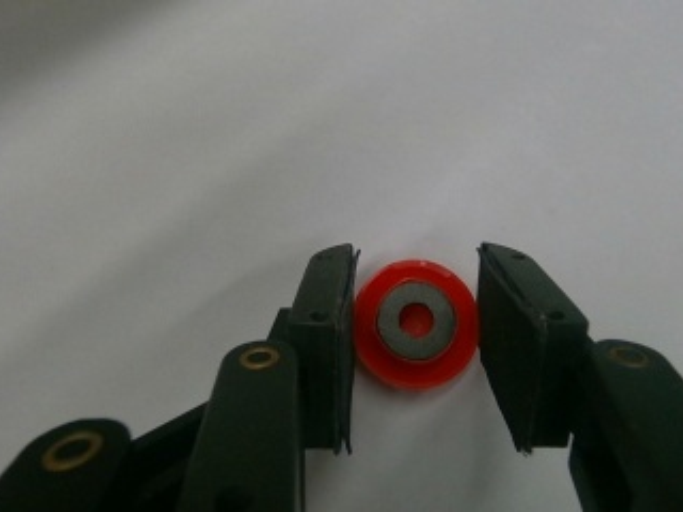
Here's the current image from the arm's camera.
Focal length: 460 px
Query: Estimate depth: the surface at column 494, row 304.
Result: approximately 3.4 in
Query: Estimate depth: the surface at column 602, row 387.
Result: approximately 2.3 in
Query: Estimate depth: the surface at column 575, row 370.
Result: approximately 2.6 in
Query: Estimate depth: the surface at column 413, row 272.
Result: approximately 3.7 in
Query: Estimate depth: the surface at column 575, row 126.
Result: approximately 5.4 in
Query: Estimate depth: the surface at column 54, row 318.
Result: approximately 4.5 in
